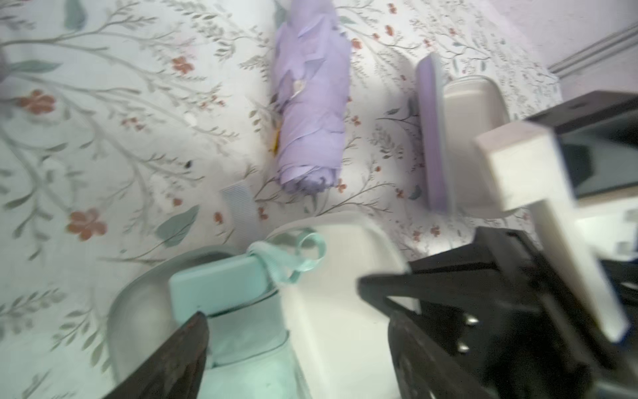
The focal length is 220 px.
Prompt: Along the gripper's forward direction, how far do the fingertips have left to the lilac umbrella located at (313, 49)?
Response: 14.0 cm from the fingertips.

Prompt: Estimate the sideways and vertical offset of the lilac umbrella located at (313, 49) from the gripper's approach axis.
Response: Move 0.7 cm to the right and 10.6 cm up.

